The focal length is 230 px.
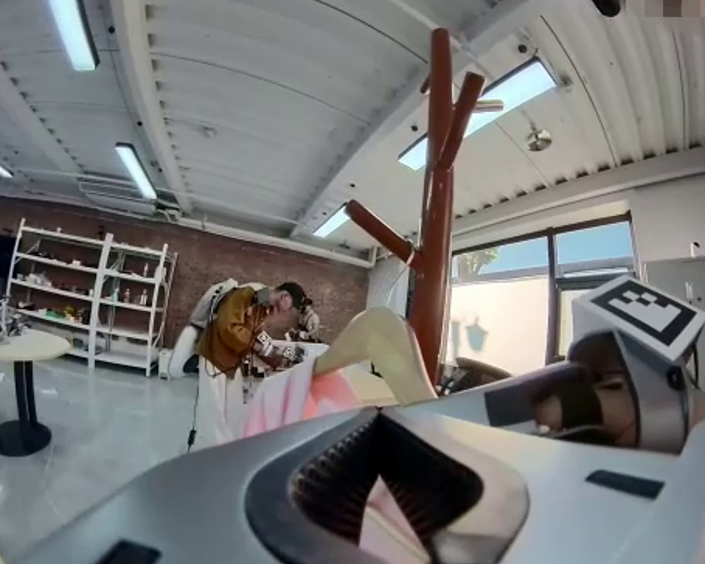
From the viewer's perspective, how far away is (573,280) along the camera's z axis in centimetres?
215.2

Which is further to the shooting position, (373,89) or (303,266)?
(303,266)

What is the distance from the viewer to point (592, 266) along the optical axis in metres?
2.030

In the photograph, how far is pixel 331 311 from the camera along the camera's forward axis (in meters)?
5.149

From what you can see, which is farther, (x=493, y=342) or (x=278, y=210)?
(x=278, y=210)

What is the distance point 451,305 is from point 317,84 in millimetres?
3565

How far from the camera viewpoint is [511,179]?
2.204m

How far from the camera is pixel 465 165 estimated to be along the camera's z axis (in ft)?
7.162

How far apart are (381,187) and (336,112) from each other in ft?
4.077

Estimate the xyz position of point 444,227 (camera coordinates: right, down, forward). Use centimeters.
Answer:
(8.9, -5.4, 21.7)

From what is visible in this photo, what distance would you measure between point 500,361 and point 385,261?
3103 mm

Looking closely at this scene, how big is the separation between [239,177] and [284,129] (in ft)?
4.173

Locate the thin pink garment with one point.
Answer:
(288, 396)

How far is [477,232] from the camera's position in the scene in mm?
3172

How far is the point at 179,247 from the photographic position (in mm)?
3762

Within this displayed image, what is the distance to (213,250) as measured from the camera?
13.313ft

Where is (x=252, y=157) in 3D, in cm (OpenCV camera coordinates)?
(-118.0, -144.6, 253.6)

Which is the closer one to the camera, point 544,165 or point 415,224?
point 544,165
